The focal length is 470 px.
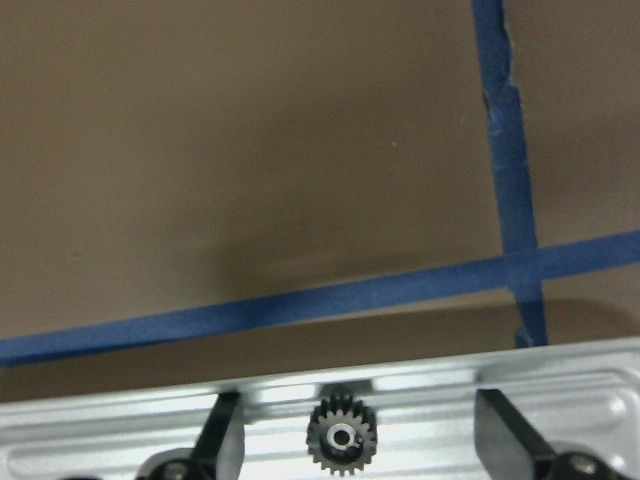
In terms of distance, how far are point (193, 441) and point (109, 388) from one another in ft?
0.112

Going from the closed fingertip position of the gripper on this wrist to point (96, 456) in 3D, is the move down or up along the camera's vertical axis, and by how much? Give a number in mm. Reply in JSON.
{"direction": "down", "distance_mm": 18}

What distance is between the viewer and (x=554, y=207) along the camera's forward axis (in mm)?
137

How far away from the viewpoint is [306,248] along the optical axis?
145 mm

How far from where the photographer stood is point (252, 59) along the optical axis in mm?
136

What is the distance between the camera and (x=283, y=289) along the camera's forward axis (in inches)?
5.83

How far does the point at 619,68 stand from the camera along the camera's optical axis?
12.8 cm

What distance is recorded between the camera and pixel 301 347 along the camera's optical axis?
0.151 meters

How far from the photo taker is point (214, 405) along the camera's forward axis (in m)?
0.153

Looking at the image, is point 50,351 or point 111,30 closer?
point 111,30

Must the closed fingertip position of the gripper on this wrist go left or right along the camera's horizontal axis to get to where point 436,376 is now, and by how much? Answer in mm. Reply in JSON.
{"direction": "right", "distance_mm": 24}

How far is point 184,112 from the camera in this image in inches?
5.52

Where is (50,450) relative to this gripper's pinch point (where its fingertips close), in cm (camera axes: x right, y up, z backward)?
(-10.8, -1.7, -0.3)

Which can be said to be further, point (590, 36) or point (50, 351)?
point (50, 351)

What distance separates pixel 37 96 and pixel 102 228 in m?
0.045

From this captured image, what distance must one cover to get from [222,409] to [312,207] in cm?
6.6

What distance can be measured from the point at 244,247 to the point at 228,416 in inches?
1.97

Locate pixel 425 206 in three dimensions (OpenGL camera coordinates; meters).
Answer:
(0.031, 0.010, -0.140)

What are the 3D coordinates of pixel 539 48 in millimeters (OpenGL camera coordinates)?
(61, 53, -129)

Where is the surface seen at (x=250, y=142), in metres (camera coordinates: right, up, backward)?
(-0.022, 0.029, -0.140)

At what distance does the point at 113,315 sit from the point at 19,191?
0.050 m

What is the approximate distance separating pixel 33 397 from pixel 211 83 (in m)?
0.126

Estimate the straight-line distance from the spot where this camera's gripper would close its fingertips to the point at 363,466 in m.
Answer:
0.022

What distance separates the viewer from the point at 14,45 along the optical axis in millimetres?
140
